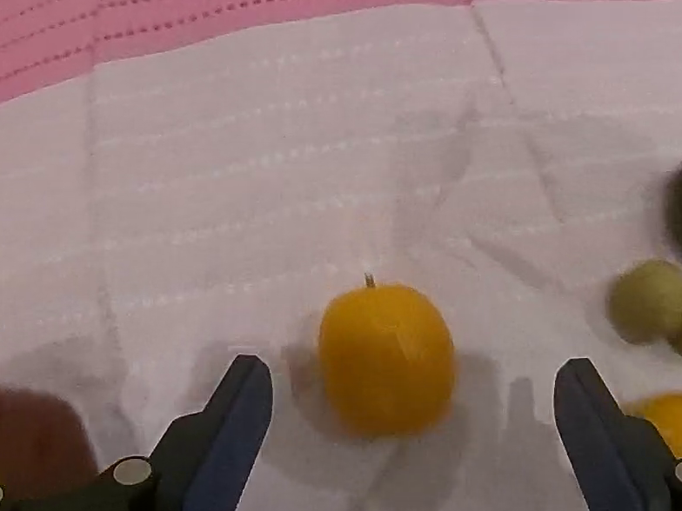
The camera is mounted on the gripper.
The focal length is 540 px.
1. is the orange near [387, 356] over 6.8 cm wide
No.
